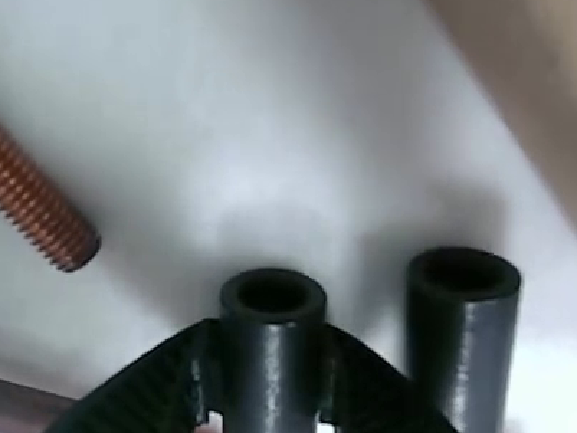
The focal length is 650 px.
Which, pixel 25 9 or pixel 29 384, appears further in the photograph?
pixel 29 384

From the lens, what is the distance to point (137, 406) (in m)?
0.099

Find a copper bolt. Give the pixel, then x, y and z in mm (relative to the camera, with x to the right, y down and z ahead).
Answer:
(20, 190), at (-41, -4, 98)

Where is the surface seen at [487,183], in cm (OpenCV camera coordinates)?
(3.0, -0.5, 9.9)

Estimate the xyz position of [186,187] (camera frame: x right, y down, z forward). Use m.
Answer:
(-0.016, -0.005, 0.102)

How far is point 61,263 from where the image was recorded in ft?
0.340

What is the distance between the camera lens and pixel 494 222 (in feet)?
0.335

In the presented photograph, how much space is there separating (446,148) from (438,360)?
0.032 m

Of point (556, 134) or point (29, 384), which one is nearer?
point (556, 134)

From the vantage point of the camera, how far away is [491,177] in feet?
0.325

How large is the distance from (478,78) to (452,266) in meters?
0.029

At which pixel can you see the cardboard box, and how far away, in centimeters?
[551,82], 9.4 centimeters

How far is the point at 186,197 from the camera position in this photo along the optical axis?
10.3cm

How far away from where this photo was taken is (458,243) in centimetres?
10.4

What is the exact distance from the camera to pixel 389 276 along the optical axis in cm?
10.7

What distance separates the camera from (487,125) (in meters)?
0.096

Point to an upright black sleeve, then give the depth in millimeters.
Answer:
(274, 386), 102 millimeters

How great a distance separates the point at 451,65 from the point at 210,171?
0.038m
